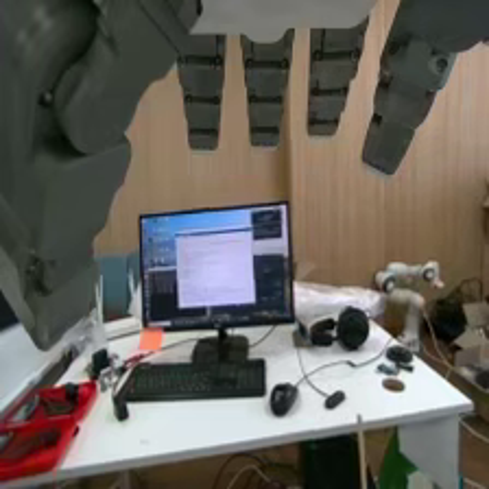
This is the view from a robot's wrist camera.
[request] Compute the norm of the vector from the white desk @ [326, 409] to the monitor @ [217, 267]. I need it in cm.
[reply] 49.5 cm
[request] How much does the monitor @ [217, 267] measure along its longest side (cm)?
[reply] 52.7 cm
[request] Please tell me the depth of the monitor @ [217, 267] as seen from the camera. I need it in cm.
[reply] 105.5 cm
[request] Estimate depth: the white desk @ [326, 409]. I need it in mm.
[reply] 771 mm
